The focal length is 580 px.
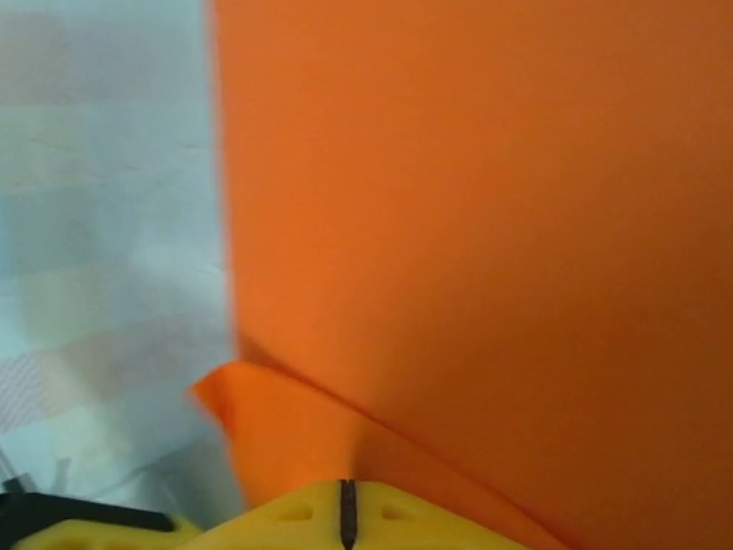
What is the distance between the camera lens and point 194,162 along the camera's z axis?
116 millimetres

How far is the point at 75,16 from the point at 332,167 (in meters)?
0.104

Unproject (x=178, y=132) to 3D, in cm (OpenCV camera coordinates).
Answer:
(-3.9, -2.9, 11.8)

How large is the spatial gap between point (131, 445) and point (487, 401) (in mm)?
155

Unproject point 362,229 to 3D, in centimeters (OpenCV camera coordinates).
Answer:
(-0.1, -0.6, 8.3)

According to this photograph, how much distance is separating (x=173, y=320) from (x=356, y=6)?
92mm

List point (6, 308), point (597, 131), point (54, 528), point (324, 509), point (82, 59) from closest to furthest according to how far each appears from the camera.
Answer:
1. point (597, 131)
2. point (324, 509)
3. point (54, 528)
4. point (82, 59)
5. point (6, 308)

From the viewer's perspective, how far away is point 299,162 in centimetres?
9.1

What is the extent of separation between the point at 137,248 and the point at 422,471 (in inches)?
3.97

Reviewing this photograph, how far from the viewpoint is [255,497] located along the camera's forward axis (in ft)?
0.389

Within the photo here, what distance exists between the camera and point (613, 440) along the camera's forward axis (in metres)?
0.062

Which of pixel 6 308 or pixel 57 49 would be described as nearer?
pixel 57 49

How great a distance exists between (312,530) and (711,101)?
63 millimetres

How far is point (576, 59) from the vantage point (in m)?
0.057

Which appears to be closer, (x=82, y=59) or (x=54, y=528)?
(x=54, y=528)

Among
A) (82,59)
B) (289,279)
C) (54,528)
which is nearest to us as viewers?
(289,279)

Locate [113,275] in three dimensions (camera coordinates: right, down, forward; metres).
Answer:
(-0.074, 0.000, 0.165)

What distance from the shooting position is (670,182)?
53 mm

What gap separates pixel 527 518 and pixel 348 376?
3.4cm

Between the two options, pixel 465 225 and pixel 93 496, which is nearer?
pixel 465 225

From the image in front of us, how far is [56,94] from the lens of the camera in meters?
0.168

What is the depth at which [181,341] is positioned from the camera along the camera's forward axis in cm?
14.0

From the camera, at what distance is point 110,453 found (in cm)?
21.0
